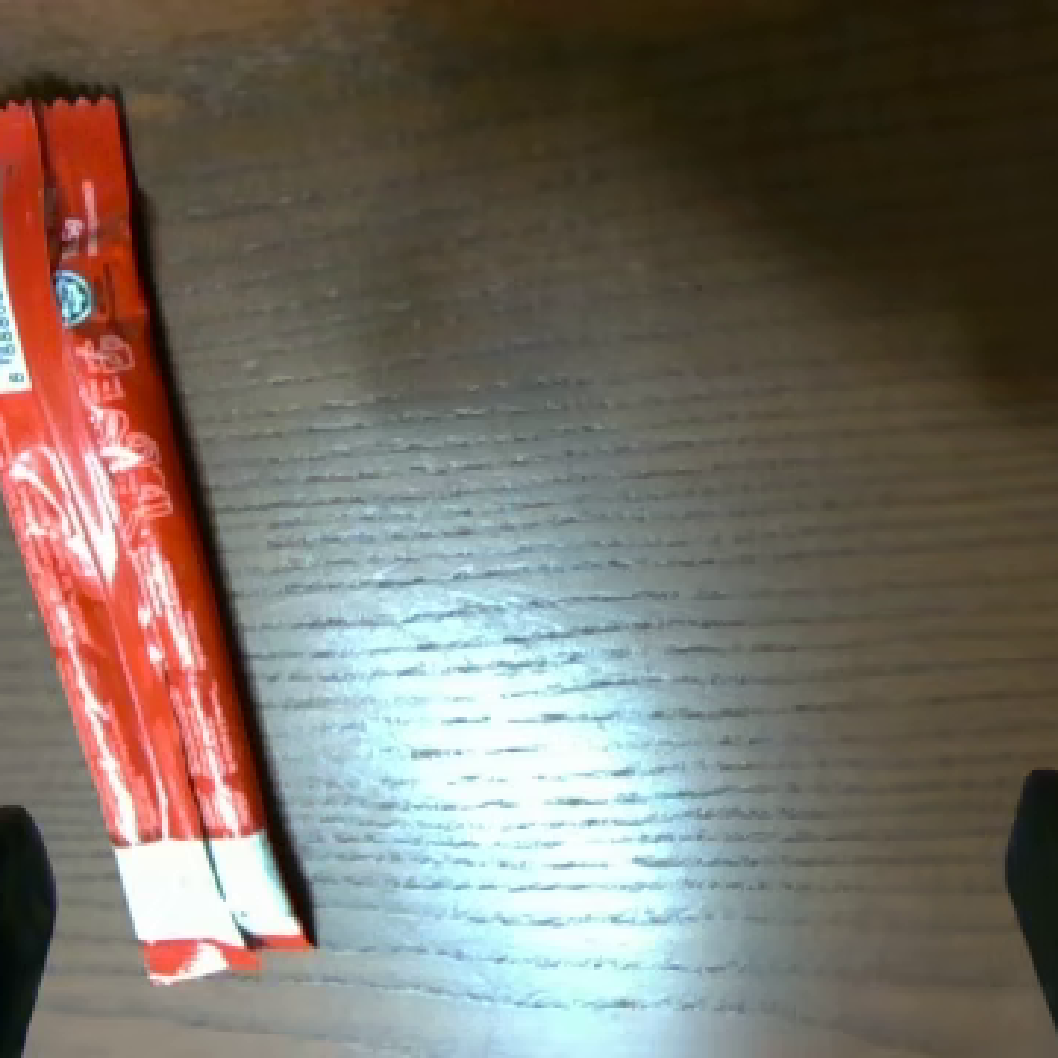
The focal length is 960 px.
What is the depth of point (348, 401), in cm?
15.0
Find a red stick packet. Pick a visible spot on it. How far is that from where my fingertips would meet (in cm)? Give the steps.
Where the fingertips would meet: at (503, 875), depth ≈ 9.5 cm
Red stick packet: at (16, 171), depth ≈ 13.6 cm
Forward = object depth − fingertip depth = 13.6 − 9.5 = 4.1 cm
Right of the fingertips ≈ -7.0 cm
Down from the fingertips ≈ -8.6 cm
Straight-line distance = √(forward² + right² + down²) = √(4.1² + (-7.0)² + (-8.6)²) = 11.8 cm
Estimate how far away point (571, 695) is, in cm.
16.2
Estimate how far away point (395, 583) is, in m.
0.16
